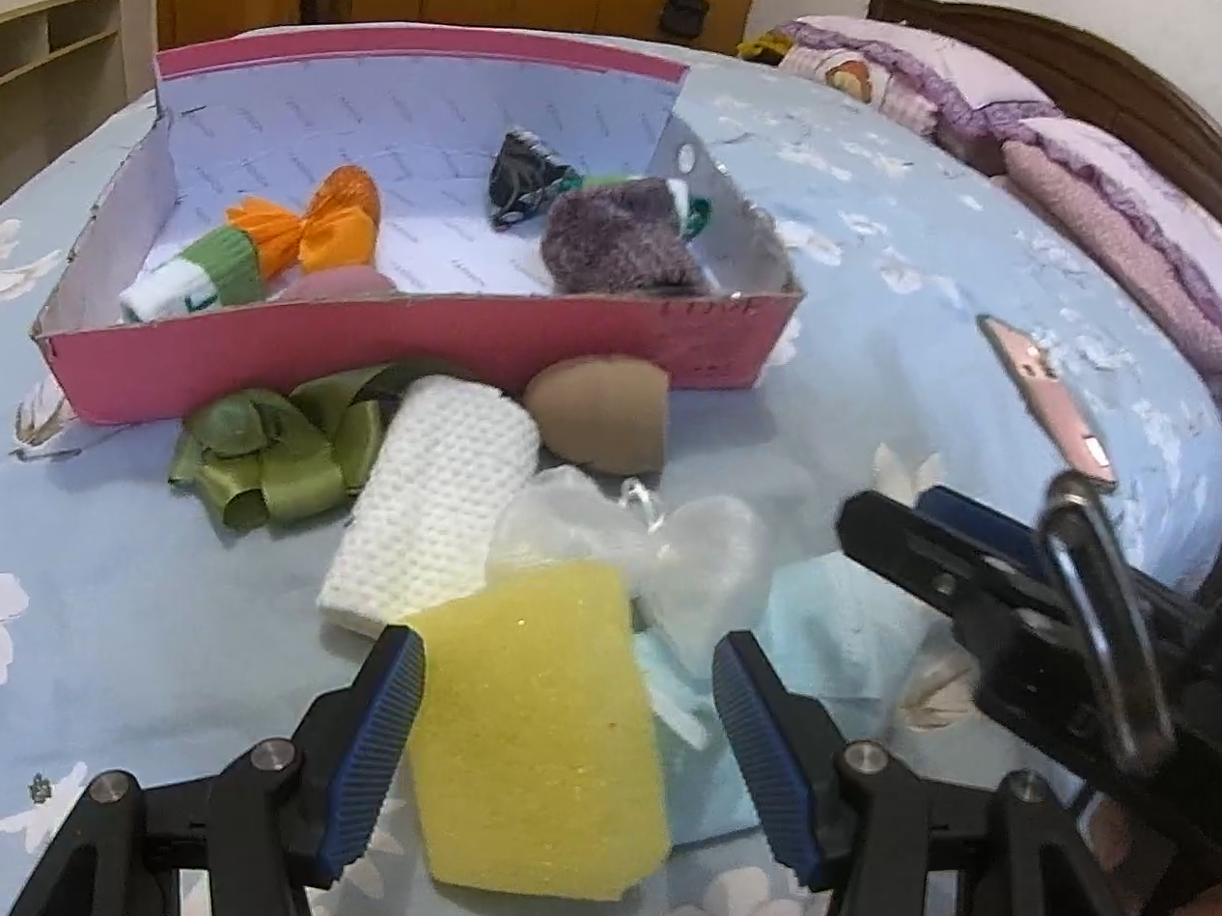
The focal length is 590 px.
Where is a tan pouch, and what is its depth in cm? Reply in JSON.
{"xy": [604, 412], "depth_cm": 18.2}
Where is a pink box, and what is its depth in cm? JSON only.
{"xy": [414, 344], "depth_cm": 17.4}
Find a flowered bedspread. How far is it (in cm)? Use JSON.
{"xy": [106, 599], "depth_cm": 13.5}
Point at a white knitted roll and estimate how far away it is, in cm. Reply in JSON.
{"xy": [435, 518], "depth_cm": 15.4}
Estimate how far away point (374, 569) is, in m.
0.141
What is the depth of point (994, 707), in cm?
8.0
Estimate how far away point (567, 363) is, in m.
0.187
